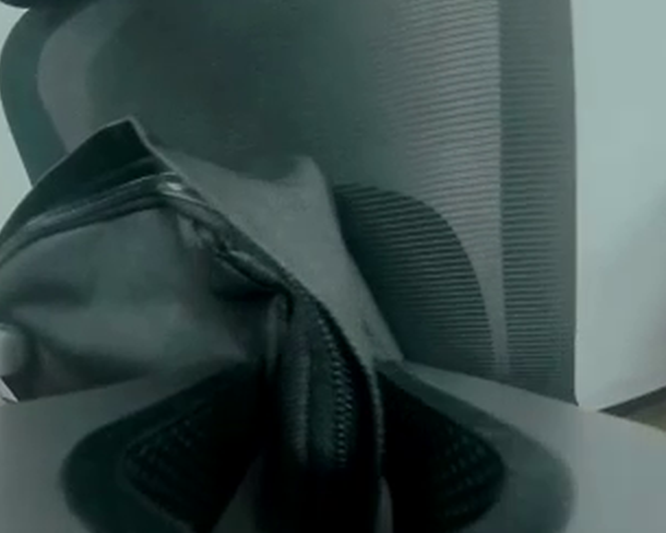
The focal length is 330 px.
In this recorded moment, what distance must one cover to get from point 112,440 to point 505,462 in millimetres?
79

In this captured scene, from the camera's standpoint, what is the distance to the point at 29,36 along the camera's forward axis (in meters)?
0.216

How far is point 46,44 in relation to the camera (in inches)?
8.86

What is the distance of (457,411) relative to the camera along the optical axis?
0.081m

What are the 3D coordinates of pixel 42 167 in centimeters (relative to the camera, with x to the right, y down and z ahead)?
(-31.6, -9.6, 27.4)

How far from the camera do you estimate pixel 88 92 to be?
0.243 m

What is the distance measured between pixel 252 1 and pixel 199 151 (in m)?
0.124

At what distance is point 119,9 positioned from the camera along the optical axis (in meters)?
0.204

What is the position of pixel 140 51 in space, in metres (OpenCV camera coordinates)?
(-0.166, -0.179, 0.218)

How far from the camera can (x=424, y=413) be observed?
0.088 metres

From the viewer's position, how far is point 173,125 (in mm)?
238

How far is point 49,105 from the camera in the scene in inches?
10.16

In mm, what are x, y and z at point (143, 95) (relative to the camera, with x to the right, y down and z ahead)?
(-165, -144, 234)

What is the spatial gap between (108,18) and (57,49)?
0.263 ft

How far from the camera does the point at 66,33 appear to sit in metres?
0.219
